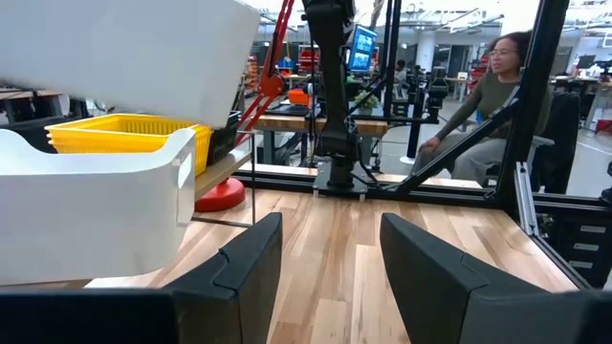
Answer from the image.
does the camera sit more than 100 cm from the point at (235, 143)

No

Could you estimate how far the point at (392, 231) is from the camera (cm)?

9.0 cm

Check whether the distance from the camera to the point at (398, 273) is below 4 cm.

No

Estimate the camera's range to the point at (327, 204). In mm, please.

686 mm

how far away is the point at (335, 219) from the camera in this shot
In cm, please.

61.9 cm

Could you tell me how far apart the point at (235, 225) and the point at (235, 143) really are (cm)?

15.9 cm

